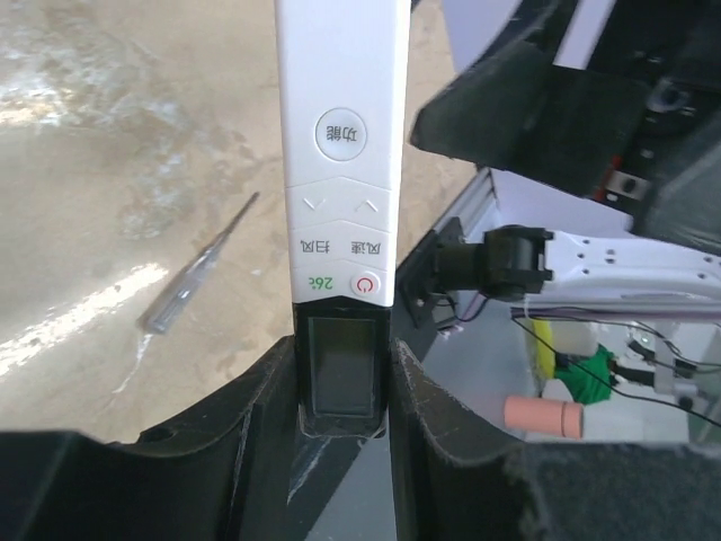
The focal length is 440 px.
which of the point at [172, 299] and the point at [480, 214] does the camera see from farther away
the point at [480, 214]
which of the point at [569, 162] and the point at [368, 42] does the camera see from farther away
the point at [569, 162]
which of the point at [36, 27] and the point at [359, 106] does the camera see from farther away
the point at [36, 27]
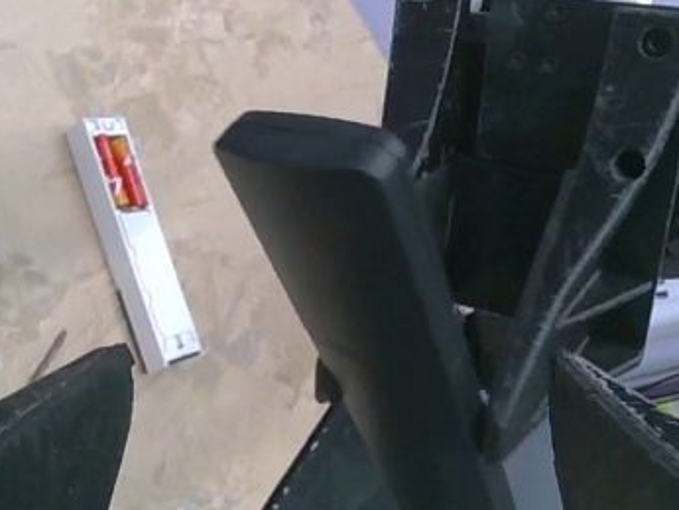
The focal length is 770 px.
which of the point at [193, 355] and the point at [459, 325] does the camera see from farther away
the point at [193, 355]
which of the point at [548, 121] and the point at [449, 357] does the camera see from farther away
the point at [548, 121]
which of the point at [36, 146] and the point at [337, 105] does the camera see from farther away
the point at [337, 105]
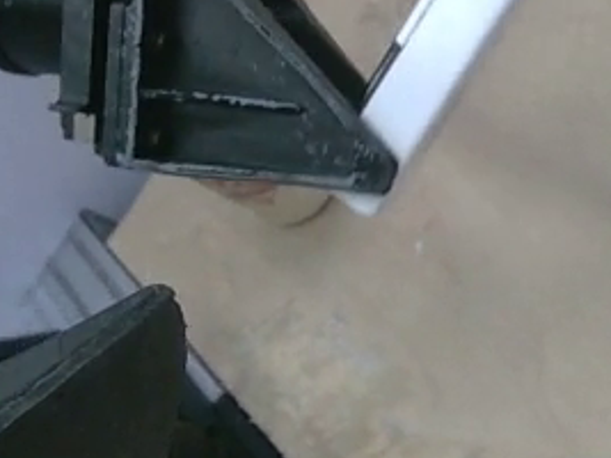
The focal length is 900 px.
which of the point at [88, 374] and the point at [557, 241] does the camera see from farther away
the point at [557, 241]
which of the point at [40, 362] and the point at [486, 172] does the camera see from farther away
the point at [486, 172]
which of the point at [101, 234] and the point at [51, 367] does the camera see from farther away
the point at [101, 234]
